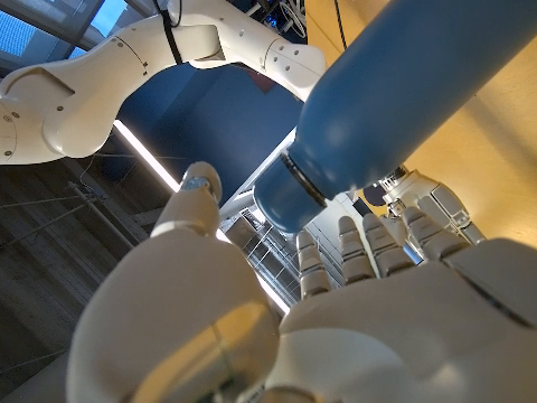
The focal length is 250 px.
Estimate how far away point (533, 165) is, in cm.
34.5
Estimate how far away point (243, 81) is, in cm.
371.4
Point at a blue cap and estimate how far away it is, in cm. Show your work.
Location: (291, 207)
Edges: (265, 215), (300, 183)
Size in the image = √((300 − 265)² + (215 − 183)²) = 47 px
Actual size ≈ 2.7 cm
Distance from the camera = focal length × actual size ÷ size in the image = 250 × 2.7 ÷ 47 = 14.4 cm
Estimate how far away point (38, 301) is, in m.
2.14
